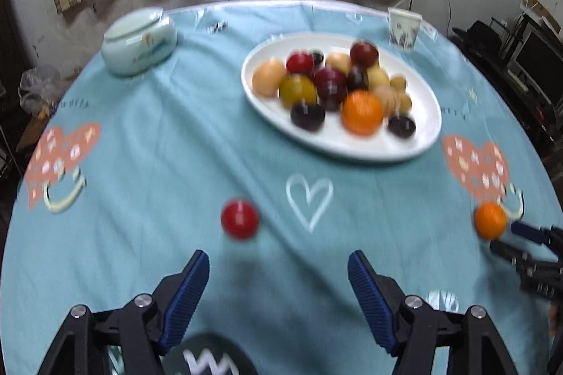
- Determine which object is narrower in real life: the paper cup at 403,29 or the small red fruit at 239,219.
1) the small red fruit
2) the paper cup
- 1
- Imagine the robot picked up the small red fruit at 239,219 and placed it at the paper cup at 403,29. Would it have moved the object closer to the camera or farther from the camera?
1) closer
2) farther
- 2
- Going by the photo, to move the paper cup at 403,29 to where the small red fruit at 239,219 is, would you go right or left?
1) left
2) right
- 1
